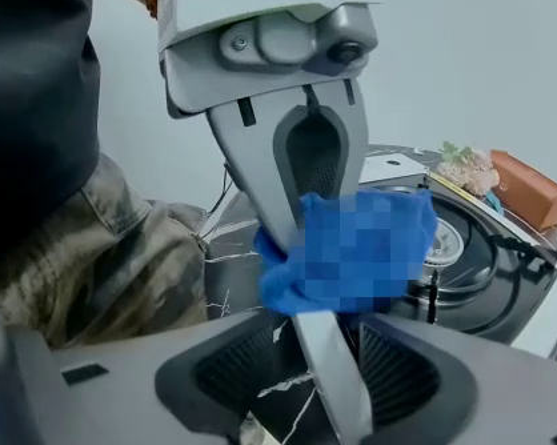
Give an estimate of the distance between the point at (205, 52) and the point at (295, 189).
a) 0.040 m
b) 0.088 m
b
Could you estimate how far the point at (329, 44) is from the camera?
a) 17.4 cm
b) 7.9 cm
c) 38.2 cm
b
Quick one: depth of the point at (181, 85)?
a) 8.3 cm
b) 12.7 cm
a
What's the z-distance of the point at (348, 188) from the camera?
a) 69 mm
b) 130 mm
b
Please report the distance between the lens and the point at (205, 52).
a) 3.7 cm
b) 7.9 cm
b
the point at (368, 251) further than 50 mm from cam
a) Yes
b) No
a
